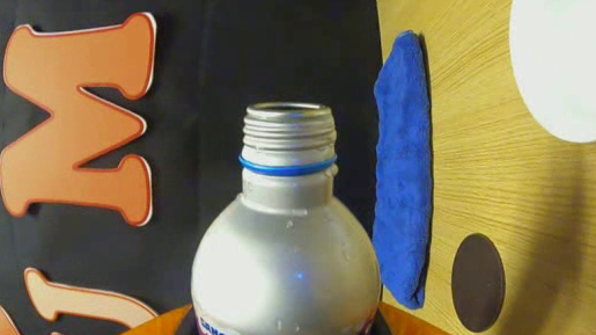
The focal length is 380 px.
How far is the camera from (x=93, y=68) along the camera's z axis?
1.667ft

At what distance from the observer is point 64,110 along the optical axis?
504mm

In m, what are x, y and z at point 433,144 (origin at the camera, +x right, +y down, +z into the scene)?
(0.141, -0.027, 0.367)

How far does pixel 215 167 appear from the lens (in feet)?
1.737

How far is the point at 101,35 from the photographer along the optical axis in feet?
1.672

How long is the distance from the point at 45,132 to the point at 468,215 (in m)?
0.605

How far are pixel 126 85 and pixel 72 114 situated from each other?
0.107 metres

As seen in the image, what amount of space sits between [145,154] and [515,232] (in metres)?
0.488

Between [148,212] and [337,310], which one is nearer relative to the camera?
[337,310]

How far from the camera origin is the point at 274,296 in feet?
0.317

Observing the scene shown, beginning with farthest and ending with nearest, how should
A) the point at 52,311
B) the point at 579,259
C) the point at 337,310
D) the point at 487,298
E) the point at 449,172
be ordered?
1. the point at 52,311
2. the point at 449,172
3. the point at 487,298
4. the point at 579,259
5. the point at 337,310

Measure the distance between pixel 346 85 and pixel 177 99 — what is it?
0.260 m

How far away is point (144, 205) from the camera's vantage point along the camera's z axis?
514mm

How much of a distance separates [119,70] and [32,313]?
20.97 inches

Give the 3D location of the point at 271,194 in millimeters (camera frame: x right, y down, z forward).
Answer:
(-7, 9, 104)

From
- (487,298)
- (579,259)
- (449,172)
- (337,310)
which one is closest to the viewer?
(337,310)

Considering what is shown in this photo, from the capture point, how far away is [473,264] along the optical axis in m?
0.267

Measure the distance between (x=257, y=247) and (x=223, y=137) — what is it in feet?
1.470

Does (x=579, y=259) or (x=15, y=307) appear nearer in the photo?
(x=579, y=259)

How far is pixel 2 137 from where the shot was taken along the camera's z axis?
501mm

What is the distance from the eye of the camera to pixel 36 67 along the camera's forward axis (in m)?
0.501

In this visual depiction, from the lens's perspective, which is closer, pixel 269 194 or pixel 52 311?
pixel 269 194

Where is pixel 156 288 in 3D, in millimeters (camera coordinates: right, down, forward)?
(-215, 213, 515)
